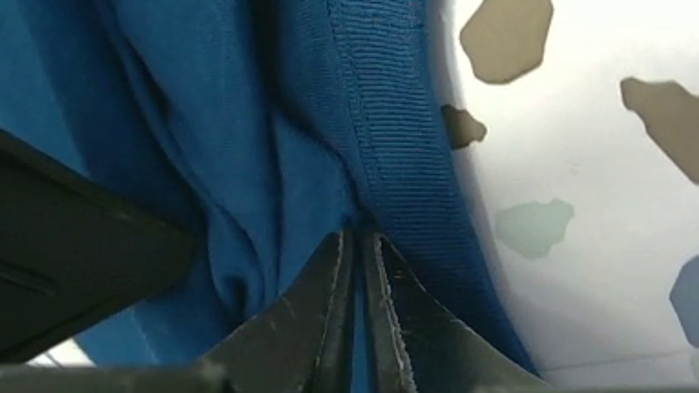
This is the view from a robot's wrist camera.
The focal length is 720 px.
required lateral move for the navy cloth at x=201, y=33	left
TCP to the navy cloth along tool axis (centimetres)	3.8
